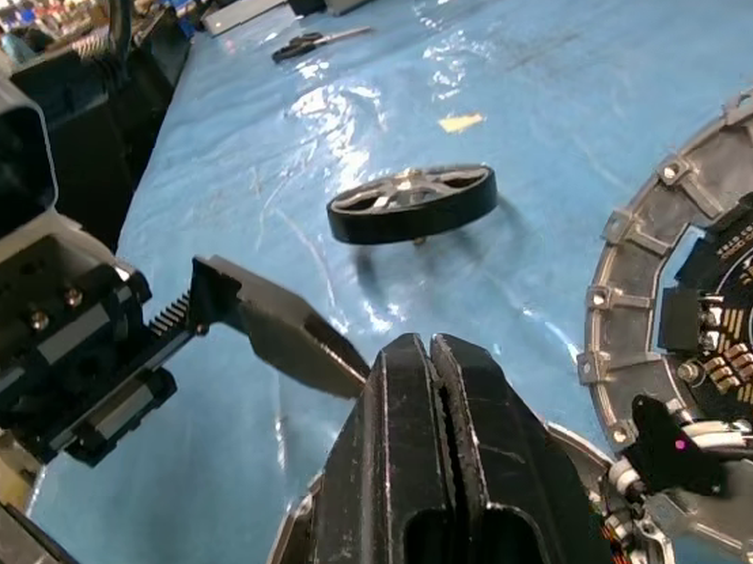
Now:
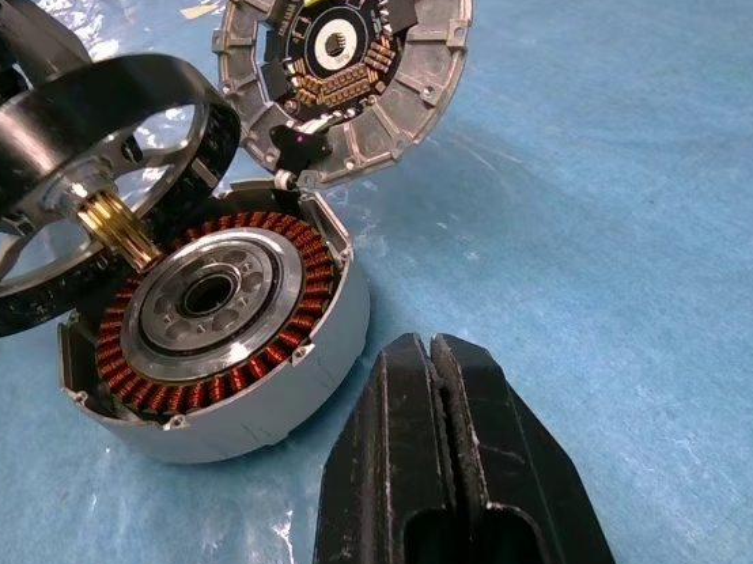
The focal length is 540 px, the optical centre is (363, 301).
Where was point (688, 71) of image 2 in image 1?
out of view
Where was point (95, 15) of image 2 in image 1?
[348, 120]
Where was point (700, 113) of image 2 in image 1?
out of view
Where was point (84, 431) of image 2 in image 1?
out of view
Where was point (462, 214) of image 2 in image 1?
out of view
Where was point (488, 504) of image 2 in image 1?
on the gripper
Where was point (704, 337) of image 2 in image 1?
out of view
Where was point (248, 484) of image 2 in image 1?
out of view
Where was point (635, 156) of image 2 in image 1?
out of view
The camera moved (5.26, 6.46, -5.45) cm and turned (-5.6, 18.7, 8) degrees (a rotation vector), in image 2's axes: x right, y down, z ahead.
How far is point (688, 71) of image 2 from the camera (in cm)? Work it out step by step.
In image 1: out of view, so can't triangulate
Depth by eye ~ 22.0 cm
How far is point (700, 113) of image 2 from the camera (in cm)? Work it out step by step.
In image 1: out of view, so can't triangulate
Depth by eye ~ 20.4 cm
